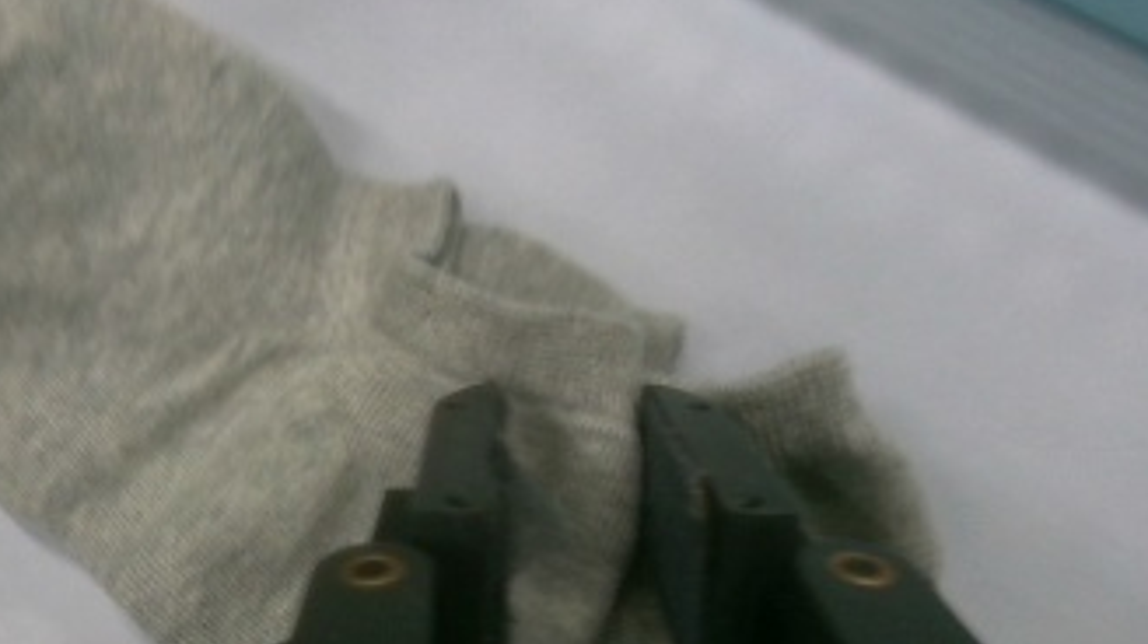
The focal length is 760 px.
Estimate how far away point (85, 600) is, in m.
0.117
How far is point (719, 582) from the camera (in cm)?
7.2
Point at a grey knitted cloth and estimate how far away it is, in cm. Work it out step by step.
Pixel: (173, 316)
Edges: (147, 628), (419, 188)
Apparent size = sqrt((419 - 147)^2 + (628 - 188)^2) = 517 px
True size: about 7.4 cm
Depth = focal length * true size / apparent size = 760 * 7.4 / 517 = 10.9 cm
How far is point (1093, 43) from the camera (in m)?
0.145
